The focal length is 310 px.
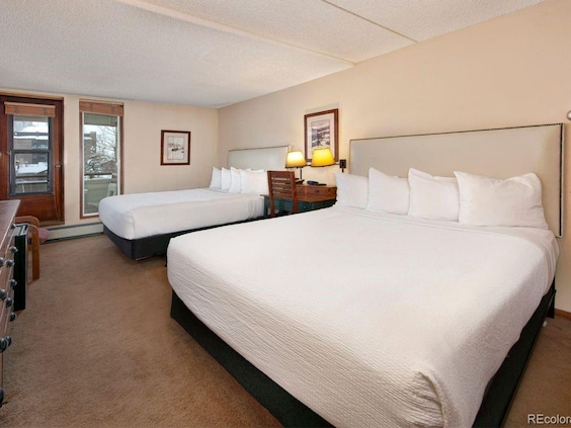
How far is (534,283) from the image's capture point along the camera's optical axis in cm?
175

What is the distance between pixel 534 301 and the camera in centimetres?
176

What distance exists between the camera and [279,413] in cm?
132

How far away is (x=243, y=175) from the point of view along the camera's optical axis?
515 cm

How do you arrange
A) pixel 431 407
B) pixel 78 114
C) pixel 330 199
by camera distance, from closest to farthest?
pixel 431 407 → pixel 330 199 → pixel 78 114

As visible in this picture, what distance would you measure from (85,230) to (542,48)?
6370 millimetres

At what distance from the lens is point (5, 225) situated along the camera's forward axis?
1.66 m

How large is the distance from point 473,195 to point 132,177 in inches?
213

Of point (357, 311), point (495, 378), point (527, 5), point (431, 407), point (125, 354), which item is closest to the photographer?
point (431, 407)

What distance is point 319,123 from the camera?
4.45 meters

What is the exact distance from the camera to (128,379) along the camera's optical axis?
5.79 feet

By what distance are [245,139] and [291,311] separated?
5.15m

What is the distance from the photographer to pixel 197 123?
650 centimetres

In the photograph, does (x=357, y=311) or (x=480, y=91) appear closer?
(x=357, y=311)

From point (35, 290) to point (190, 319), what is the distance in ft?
6.52

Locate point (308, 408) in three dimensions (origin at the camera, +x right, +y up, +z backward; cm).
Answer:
(8, -74, -120)

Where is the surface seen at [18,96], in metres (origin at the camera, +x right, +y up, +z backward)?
(-4.08, 1.79, -4.57)

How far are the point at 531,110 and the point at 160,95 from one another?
197 inches

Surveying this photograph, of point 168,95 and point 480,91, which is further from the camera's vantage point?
point 168,95

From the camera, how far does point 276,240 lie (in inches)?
82.3

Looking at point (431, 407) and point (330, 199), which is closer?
point (431, 407)

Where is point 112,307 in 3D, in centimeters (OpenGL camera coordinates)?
(-151, -81, -266)

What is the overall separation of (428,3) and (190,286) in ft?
9.07
